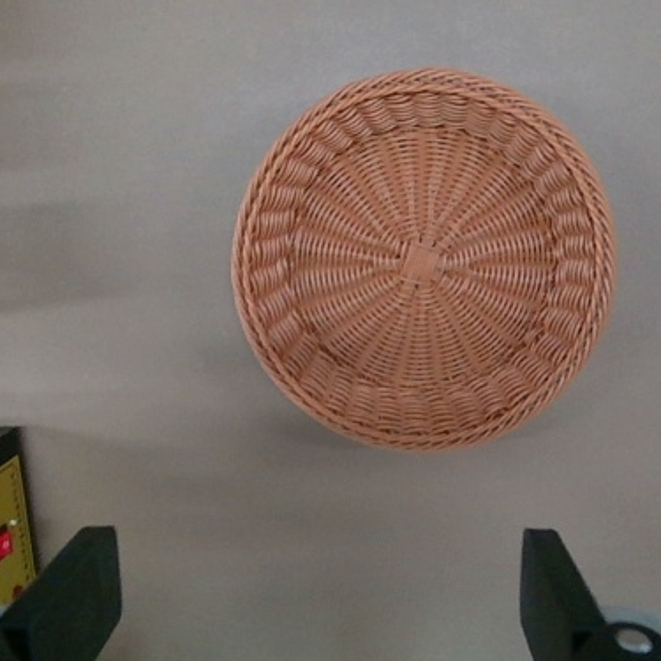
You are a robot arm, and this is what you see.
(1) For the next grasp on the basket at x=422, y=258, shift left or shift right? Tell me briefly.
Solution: To bring the tool in line with the basket at x=422, y=258, nudge it right.
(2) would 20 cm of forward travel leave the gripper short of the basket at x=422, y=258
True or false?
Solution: True
